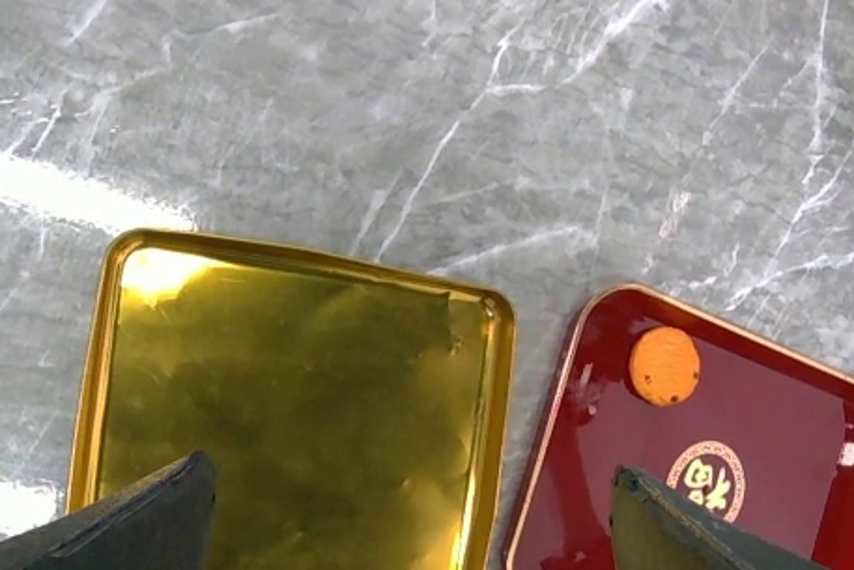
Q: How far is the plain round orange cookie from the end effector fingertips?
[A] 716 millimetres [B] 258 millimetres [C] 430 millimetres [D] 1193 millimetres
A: B
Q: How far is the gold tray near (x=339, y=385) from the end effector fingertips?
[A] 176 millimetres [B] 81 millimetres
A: A
